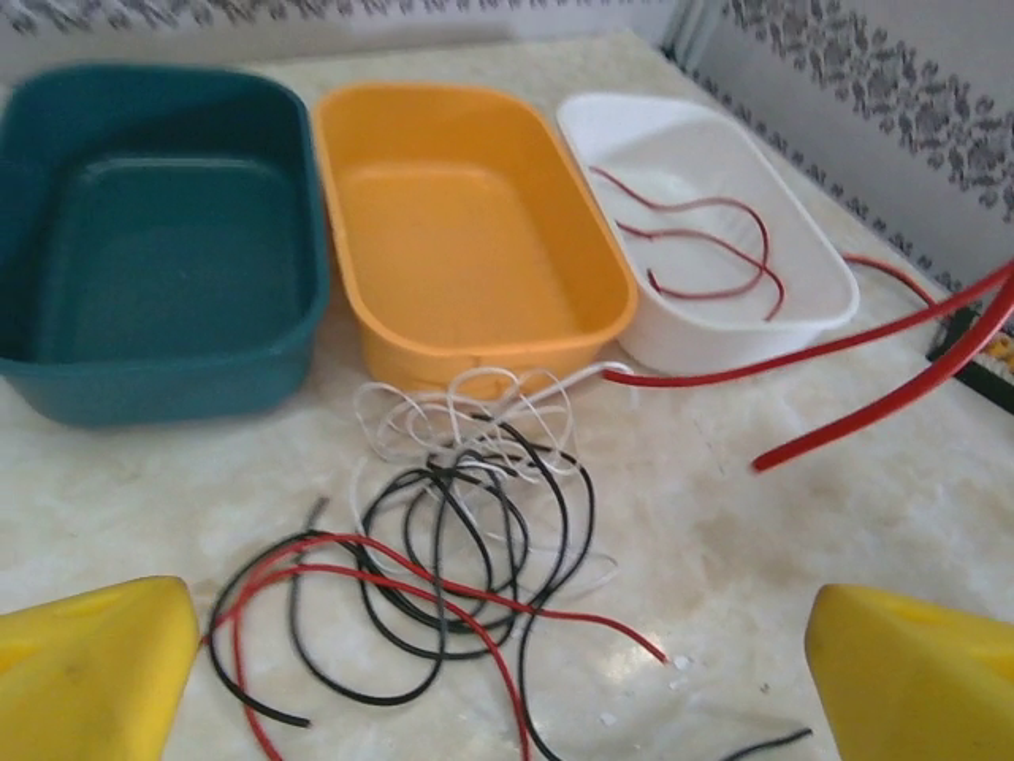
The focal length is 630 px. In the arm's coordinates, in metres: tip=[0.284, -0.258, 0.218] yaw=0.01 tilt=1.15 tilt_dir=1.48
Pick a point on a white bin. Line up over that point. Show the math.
White bin: pixel (823, 294)
Spot straight below the gripper: below the picture
Gap right in the picture: about 0.256 m
Gap up in the picture: about 0.282 m
Picture right, in the arm's axes = (cos(yaw), sin(yaw)) = (cos(0.01), sin(0.01)) = (1.000, 0.010)
Picture up, in the arm's axes = (-sin(yaw), cos(yaw)) = (-0.010, 1.000)
Move = gap right * picture right + gap up * picture up = 0.256 * (1.000, 0.010) + 0.282 * (-0.010, 1.000) = (0.253, 0.285) m
Goal = tip + move = (0.284, -0.258) + (0.253, 0.285) = (0.537, 0.027) m
Length of the move = sqrt(0.253^2 + 0.285^2) = 0.381 m
Lined up before the move (within 0.02 m)? 0.381 >= 0.02, so no
